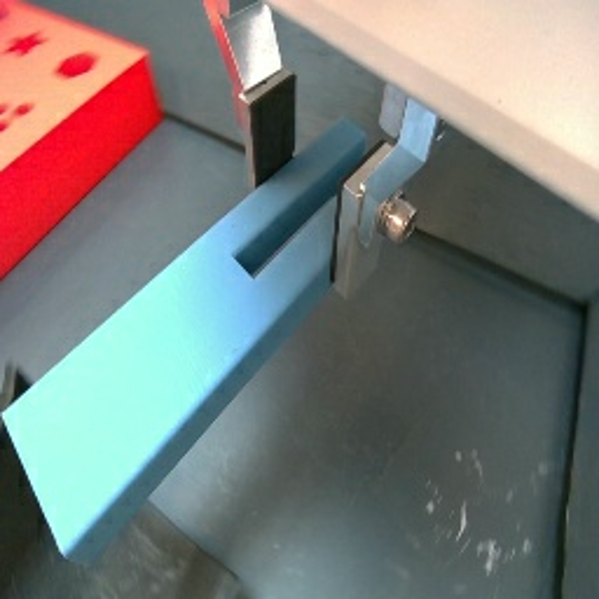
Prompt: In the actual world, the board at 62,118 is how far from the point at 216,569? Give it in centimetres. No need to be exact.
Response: 27 cm.

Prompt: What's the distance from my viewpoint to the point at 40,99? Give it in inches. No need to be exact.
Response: 11 in.

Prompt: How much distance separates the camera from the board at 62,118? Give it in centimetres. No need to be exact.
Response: 27 cm.

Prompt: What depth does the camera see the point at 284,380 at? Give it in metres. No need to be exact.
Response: 0.22 m.

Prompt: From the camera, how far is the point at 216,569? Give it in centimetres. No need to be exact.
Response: 15 cm.

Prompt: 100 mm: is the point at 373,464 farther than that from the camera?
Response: Yes.

